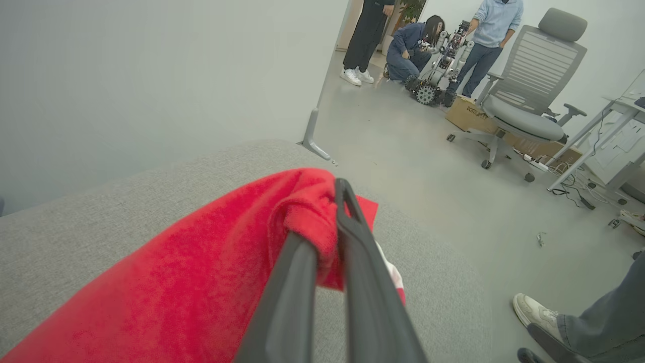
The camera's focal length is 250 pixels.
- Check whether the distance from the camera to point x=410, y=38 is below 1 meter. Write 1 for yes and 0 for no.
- 0
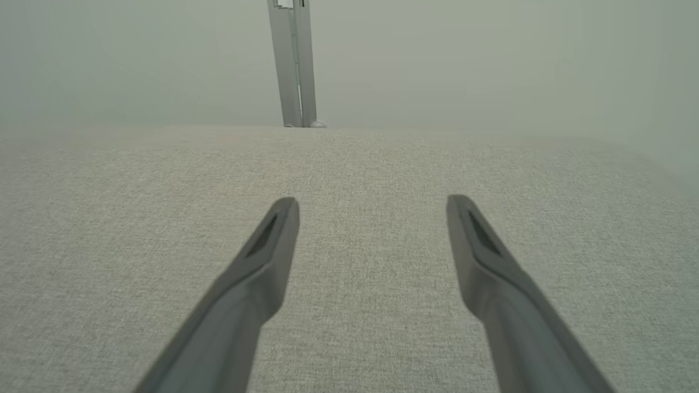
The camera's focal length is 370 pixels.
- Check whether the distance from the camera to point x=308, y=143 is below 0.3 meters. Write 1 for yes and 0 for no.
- 0
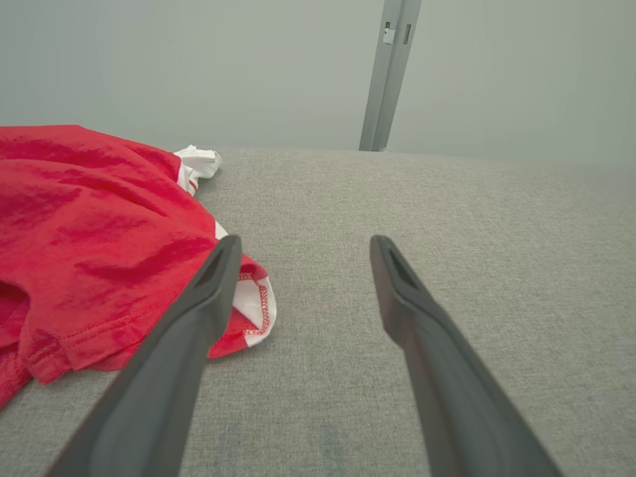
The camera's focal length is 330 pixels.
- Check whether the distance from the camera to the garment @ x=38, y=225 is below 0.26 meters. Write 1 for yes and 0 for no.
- 1
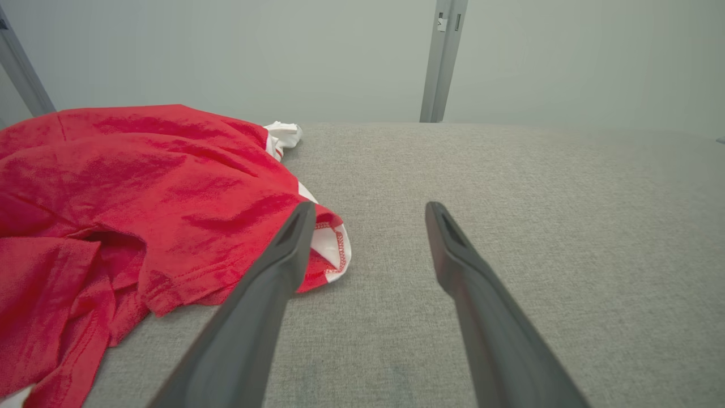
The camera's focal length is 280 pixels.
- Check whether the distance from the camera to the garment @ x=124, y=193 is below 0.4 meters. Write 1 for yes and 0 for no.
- 1
